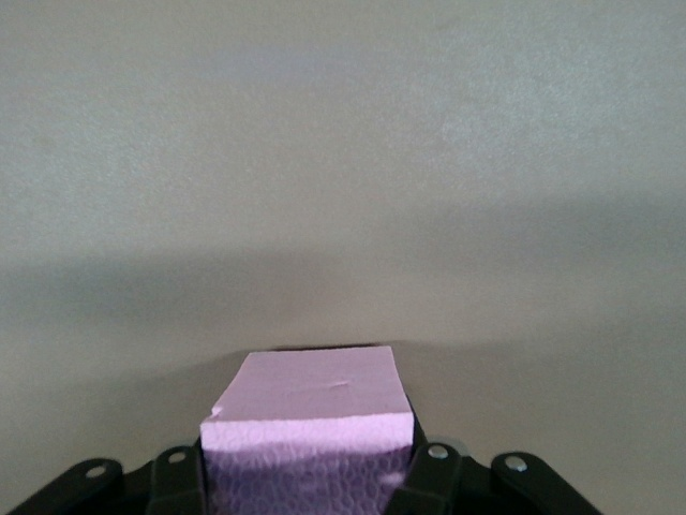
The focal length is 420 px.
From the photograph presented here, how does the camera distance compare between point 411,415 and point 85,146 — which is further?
point 85,146

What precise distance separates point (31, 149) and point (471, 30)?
19.0cm

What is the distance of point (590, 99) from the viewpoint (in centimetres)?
17.1

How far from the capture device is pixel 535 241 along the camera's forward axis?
0.180 m

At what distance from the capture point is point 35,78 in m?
0.170

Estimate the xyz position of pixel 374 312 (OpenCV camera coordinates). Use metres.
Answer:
(0.013, 0.024, 0.185)

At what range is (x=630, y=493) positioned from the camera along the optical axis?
19.9 centimetres

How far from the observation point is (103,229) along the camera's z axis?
0.589 ft

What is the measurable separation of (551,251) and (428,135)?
0.243 feet

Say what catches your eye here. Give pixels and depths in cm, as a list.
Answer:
- purple block (310,413): 11.6 cm

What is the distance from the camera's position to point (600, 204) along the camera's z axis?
17.8 cm

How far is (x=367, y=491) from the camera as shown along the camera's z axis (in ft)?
0.378

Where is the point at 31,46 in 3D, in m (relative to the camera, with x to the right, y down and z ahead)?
(-0.128, -0.087, 0.168)

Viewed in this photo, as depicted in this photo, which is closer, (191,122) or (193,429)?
(191,122)

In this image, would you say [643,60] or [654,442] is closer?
[643,60]

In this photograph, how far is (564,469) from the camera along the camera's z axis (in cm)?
19.7

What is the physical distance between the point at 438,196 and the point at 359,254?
4.2cm

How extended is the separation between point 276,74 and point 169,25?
47mm
